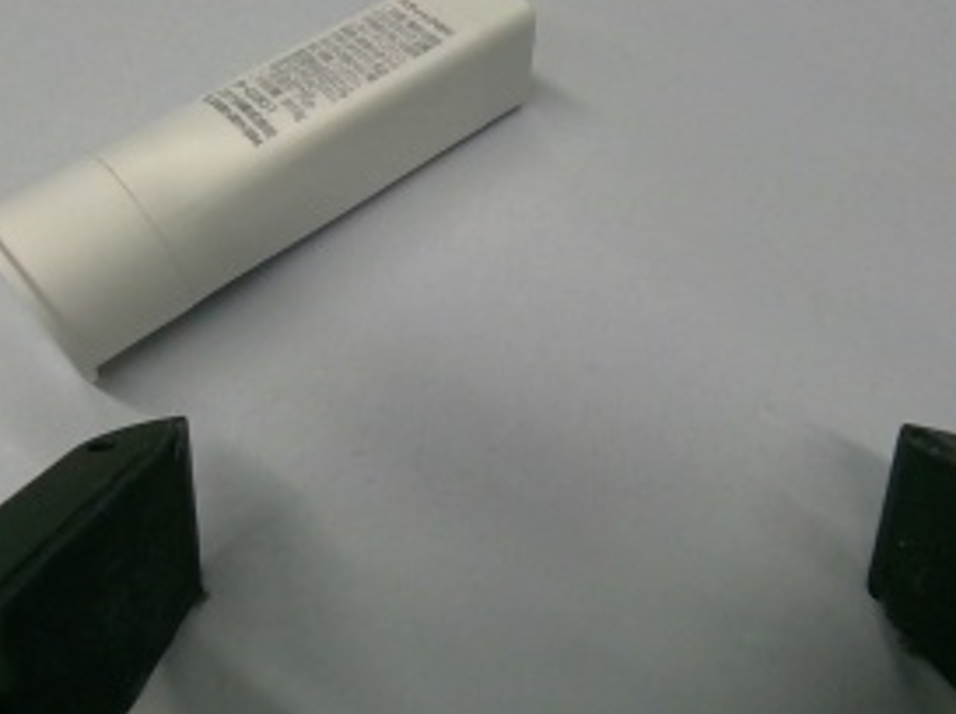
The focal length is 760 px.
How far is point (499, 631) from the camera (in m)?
0.095
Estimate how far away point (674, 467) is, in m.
0.106
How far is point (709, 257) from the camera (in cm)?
12.3
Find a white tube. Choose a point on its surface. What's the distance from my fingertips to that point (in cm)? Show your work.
Where the fingertips would meet: at (517, 439), depth ≈ 11.2 cm
White tube: at (260, 148), depth ≈ 10.4 cm
Forward = object depth - fingertip depth = 10.4 - 11.2 = -0.8 cm
Right of the fingertips ≈ -3.6 cm
Down from the fingertips ≈ -4.0 cm
Total distance = √(forward² + right² + down²) = √((-0.8)² + (-3.6)² + (-4.0)²) = 5.4 cm
